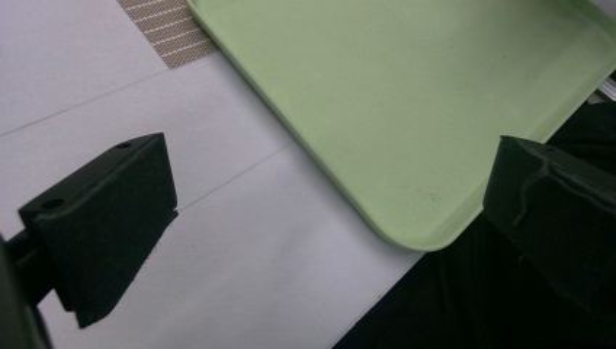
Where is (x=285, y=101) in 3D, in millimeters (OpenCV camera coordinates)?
(-16, -51, 217)

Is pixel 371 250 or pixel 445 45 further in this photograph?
pixel 445 45

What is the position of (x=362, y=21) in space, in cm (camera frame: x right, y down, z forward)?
(4.6, -13.2, 26.9)

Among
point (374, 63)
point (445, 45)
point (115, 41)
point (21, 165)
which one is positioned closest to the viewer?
point (21, 165)

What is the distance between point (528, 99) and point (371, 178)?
6.89 inches

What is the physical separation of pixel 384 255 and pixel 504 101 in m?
0.179

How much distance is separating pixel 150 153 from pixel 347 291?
0.134 meters

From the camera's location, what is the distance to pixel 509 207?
0.256ft

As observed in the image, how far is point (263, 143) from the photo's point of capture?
203 millimetres

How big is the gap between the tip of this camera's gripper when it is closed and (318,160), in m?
0.092

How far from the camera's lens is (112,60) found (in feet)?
0.677

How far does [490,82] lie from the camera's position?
269 mm

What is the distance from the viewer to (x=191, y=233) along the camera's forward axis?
16.9 cm

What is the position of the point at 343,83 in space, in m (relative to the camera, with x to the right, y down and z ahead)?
(0.026, -0.068, 0.234)

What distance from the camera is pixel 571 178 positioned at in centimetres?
6.3

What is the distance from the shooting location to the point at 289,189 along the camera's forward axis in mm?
193

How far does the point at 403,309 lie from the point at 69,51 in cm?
26.1

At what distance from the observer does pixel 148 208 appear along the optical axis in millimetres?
76

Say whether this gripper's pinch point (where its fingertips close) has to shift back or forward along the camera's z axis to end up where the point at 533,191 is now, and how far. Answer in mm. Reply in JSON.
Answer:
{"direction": "back", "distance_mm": 37}

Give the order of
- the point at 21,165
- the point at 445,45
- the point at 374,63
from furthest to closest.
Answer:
the point at 445,45, the point at 374,63, the point at 21,165

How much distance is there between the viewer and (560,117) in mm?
259

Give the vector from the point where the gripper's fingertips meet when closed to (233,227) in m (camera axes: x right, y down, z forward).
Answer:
(-0.046, 0.034, 0.068)

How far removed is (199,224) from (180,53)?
0.126 meters

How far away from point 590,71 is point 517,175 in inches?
13.14

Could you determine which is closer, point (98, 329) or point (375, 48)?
point (98, 329)

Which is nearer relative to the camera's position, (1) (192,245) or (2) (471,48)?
(1) (192,245)

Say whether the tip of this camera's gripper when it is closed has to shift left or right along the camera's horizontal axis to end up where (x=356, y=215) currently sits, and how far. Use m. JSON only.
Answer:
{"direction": "right", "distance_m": 0.025}
